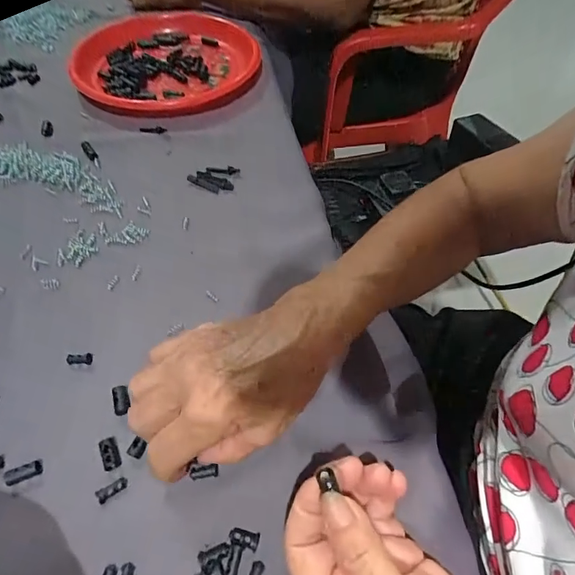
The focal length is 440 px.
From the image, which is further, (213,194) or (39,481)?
(213,194)

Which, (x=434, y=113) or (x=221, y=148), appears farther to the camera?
(x=434, y=113)

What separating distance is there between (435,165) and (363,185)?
13.2cm

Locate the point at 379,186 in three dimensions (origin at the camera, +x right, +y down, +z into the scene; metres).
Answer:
(0.129, -0.142, 0.609)

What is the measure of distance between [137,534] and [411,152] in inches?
24.23

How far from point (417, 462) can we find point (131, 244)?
0.919ft

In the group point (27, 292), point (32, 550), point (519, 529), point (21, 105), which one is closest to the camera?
point (32, 550)

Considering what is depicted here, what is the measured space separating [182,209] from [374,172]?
1.095 feet

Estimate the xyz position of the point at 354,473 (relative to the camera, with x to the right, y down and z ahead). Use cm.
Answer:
(3.4, 9.5, 22.4)

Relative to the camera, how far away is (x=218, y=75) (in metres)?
0.546

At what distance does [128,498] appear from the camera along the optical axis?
10.16 inches

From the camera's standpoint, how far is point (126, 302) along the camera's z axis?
342mm

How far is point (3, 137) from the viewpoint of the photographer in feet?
1.494

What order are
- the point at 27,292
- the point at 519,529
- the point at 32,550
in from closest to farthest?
1. the point at 32,550
2. the point at 519,529
3. the point at 27,292

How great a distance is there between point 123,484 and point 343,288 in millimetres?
177

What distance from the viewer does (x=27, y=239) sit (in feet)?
1.228

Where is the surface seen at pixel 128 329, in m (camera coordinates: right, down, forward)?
(-0.120, 0.032, 0.328)

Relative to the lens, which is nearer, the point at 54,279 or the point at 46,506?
the point at 46,506

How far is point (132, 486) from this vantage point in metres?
0.262

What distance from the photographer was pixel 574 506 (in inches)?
9.58

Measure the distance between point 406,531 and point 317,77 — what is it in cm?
67.2

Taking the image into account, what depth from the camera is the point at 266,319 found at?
248mm

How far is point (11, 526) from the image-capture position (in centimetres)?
24.9
